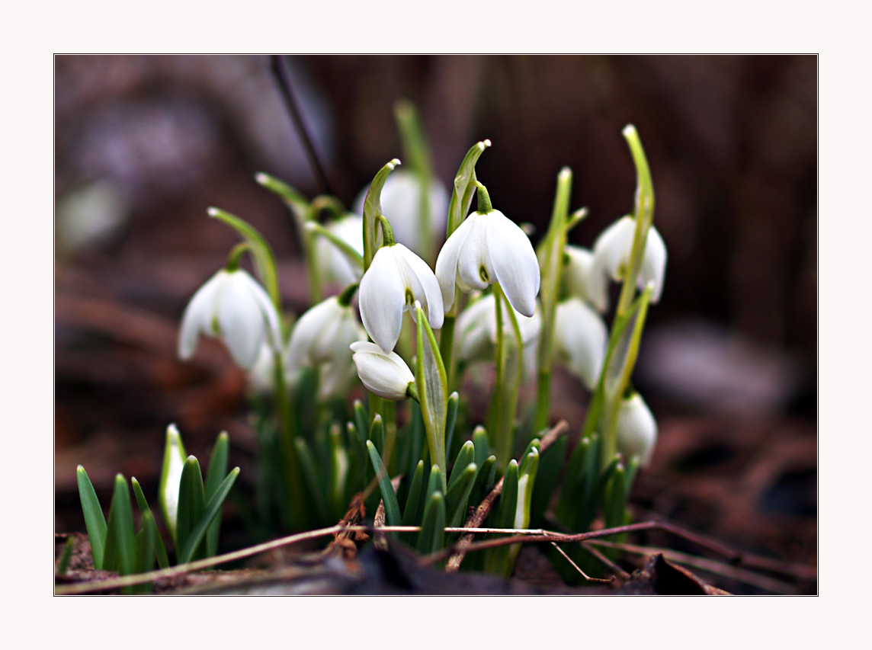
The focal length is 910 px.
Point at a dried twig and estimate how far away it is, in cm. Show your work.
Pixel: (492, 498)
Edge pixels: (445, 568), (563, 420)
Size in the image = √((563 - 445)² + (568 - 420)²) = 189 px
Real size ≈ 4.6 cm
Distance = focal length × real size / size in the image = 910 × 4.6 / 189 = 22.1 cm
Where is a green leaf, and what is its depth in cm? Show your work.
Pixel: (431, 390)
Edge pixels: (417, 302), (443, 493)
Size in the image = √((443 - 417)² + (493 - 302)²) = 193 px
Real size ≈ 4.4 cm
Distance = focal length × real size / size in the image = 910 × 4.4 / 193 = 20.7 cm
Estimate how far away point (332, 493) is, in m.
0.262
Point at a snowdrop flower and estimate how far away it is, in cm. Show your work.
Pixel: (490, 259)
Edge pixels: (452, 235), (537, 290)
Size in the image = √((537 - 452)² + (290 - 235)²) = 101 px
Real size ≈ 2.2 cm
Distance = focal length × real size / size in the image = 910 × 2.2 / 101 = 19.8 cm
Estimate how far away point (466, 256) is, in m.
0.200
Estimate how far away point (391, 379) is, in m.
0.206
